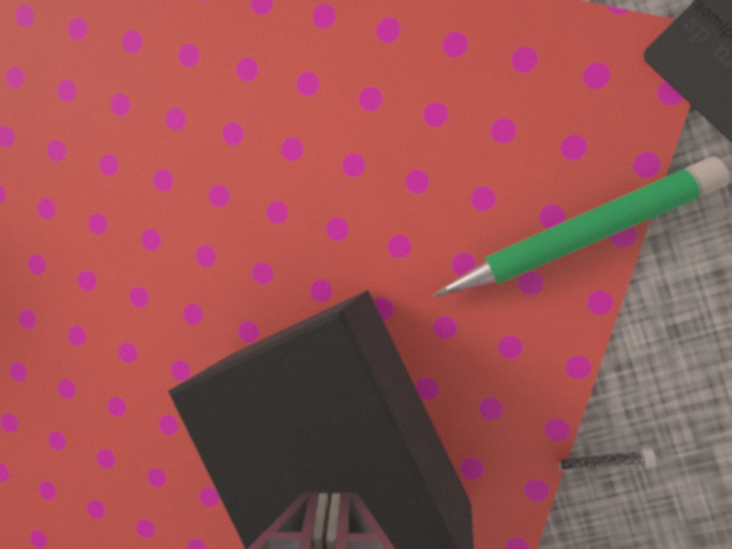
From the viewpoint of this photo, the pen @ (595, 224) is 6 inches away.
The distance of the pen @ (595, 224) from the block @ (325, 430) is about 4 inches.
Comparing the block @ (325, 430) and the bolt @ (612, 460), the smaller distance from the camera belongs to the block.
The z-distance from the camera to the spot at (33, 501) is 8 inches.
